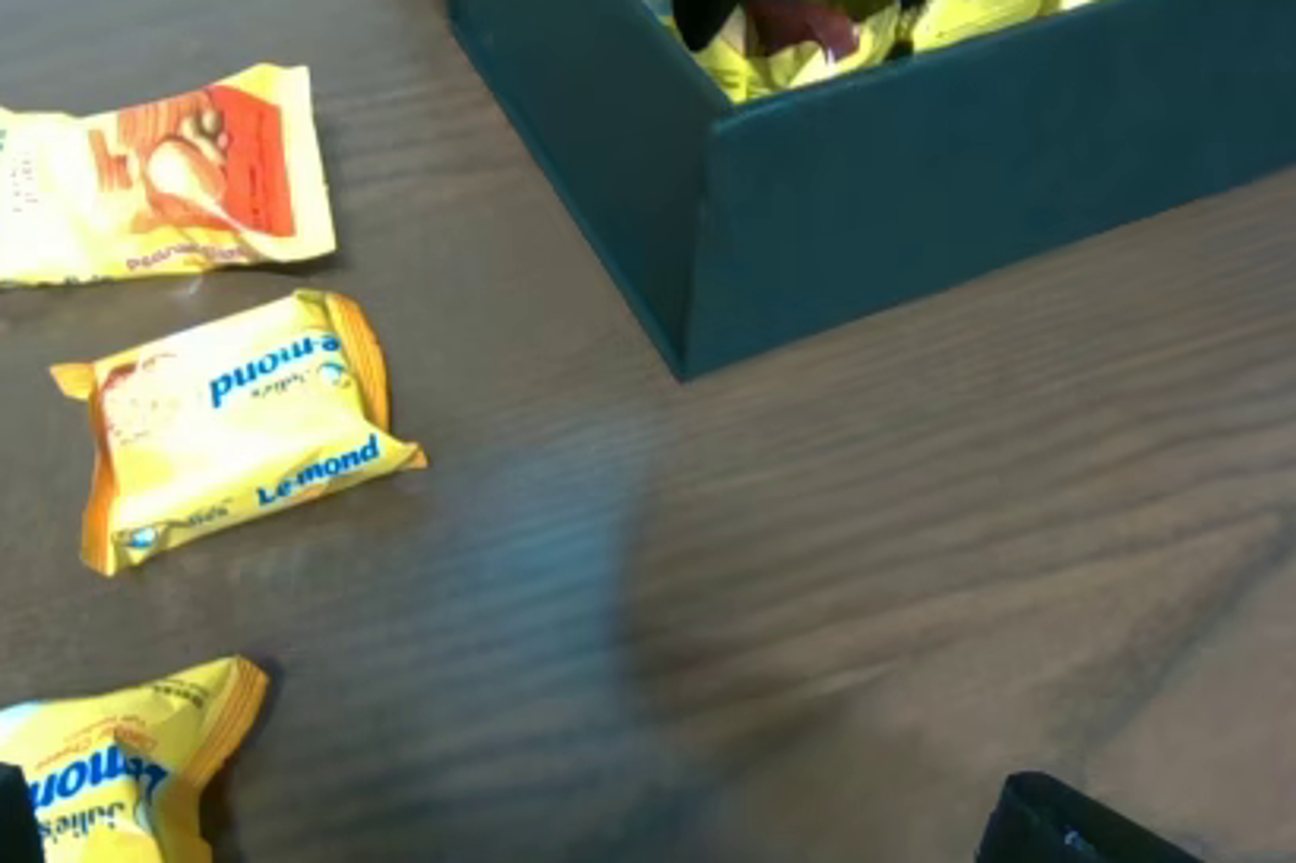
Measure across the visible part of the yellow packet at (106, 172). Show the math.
Real size ~ 4.4 cm
Opposite edges: (101, 116), (117, 277)
Size in pixels = sqrt((117 - 101)**2 + (277 - 116)**2) = 162 px
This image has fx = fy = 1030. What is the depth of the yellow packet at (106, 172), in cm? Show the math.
Distance from the camera = focal length * real size / size in pixels = 1030 * 4.4 / 162 = 28.0 cm
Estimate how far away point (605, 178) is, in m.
0.26
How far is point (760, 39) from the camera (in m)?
0.30
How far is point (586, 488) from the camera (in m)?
0.24
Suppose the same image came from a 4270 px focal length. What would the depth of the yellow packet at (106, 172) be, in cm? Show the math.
Distance from the camera = focal length * real size / size in pixels = 4270 * 4.4 / 162 = 116.0 cm
